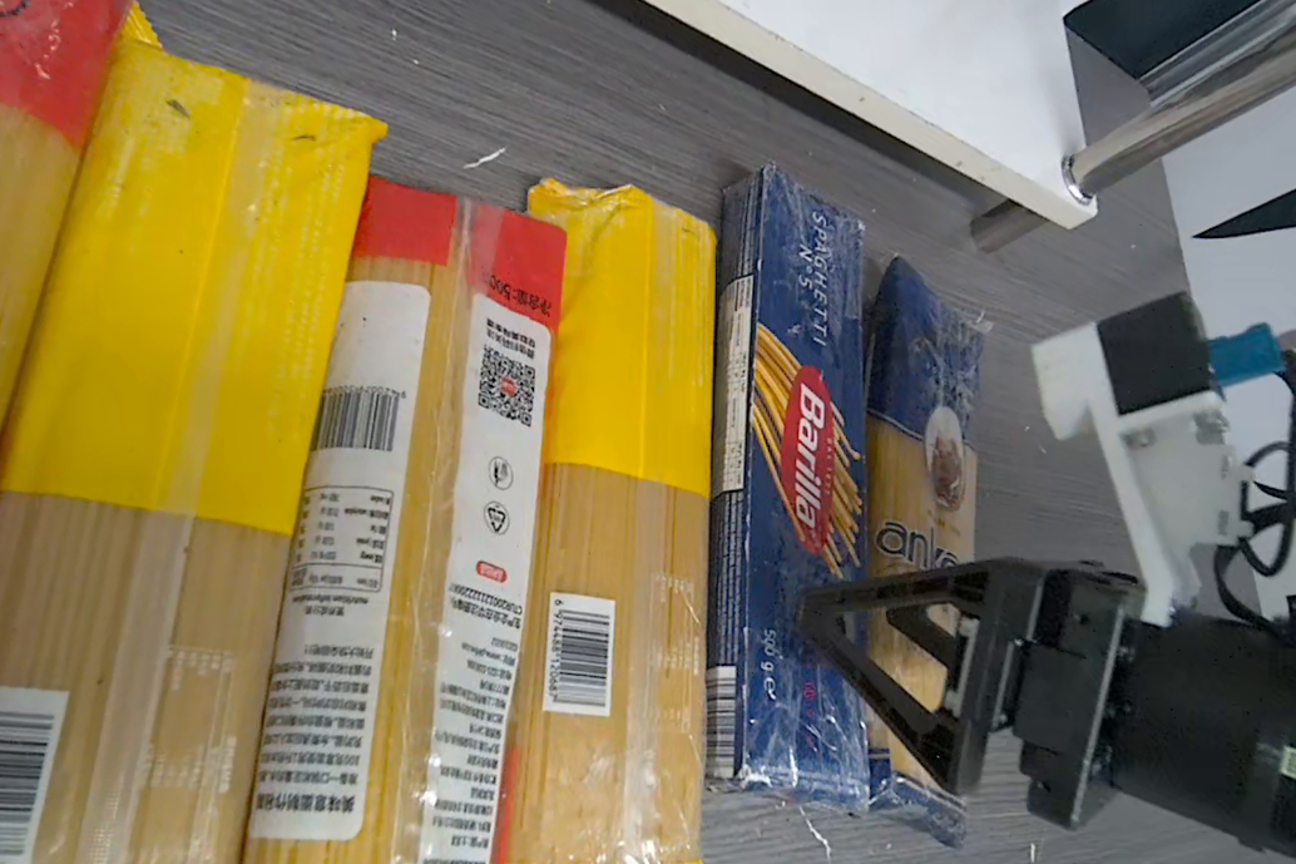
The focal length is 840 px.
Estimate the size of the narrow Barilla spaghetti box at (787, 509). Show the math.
Physical size ≈ 26.6 cm
Edge pixels: (787, 174), (787, 798)
Size in the image = 798 − 174 = 624 px
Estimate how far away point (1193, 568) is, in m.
0.251
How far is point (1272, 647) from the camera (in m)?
0.226
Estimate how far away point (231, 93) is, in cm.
26.7
